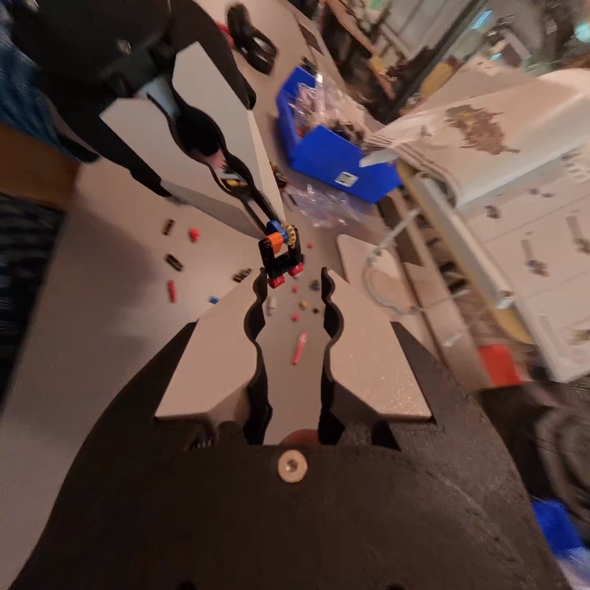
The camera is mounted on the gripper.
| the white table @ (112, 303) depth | 23.2 cm |
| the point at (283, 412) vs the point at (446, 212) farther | The point at (446, 212) |
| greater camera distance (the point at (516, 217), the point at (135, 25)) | The point at (516, 217) |
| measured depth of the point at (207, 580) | 3.7 cm |
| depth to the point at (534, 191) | 32.6 cm |
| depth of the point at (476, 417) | 6.2 cm |
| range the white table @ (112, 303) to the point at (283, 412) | 20.2 cm |
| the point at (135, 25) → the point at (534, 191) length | 44.4 cm |
